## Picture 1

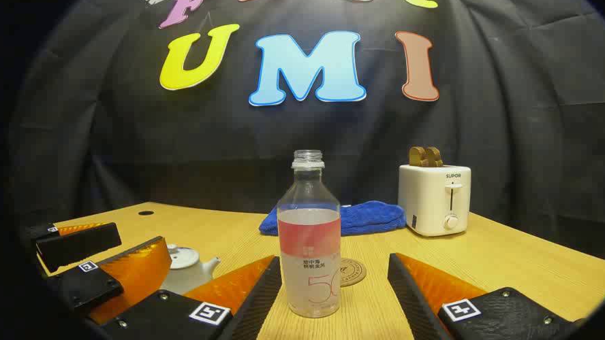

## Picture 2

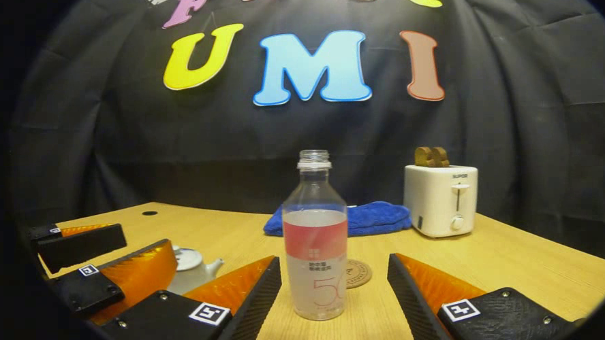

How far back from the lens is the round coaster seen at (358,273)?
The round coaster seen at (358,273) sits about 26.6 centimetres away.

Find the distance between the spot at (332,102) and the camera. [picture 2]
Looks like 58.3 centimetres.

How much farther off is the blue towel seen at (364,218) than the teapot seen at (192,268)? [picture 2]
Approximately 30.4 centimetres.

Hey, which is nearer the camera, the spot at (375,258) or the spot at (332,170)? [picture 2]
Closer: the spot at (375,258)

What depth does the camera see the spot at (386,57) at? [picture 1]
That's 56.6 centimetres.

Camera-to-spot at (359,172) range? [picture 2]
I'd estimate 59.8 centimetres.

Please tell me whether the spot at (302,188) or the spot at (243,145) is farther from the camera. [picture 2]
Looks like the spot at (243,145).

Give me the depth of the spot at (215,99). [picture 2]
Roughly 62.3 centimetres from the viewpoint.

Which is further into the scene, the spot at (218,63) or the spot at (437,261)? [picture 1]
The spot at (218,63) is further away.

